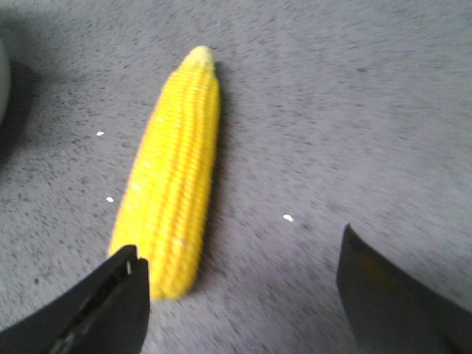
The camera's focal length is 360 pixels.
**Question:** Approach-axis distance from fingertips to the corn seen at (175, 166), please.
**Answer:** 0.105 meters along the approach axis.

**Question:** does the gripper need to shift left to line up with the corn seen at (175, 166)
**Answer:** Yep.

